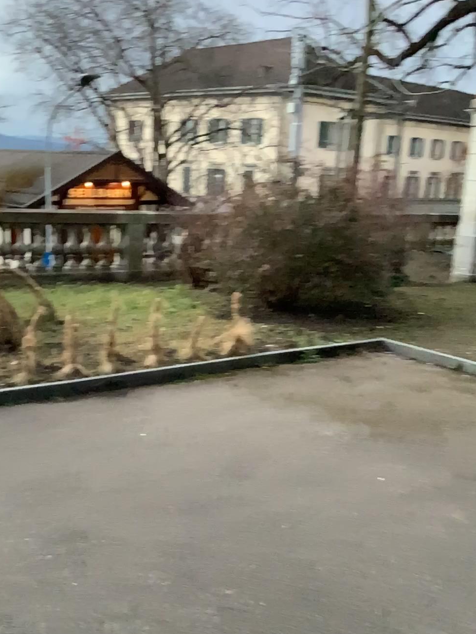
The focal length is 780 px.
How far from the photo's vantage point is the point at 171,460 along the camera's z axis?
416 cm

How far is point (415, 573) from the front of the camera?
3.08 meters

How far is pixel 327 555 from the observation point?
10.5ft

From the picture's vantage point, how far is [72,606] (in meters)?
2.69

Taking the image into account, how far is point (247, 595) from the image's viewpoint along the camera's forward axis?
284cm

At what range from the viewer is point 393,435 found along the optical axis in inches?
187

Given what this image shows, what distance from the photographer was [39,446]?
14.0 feet

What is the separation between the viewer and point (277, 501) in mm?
3710

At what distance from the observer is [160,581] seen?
9.52 ft
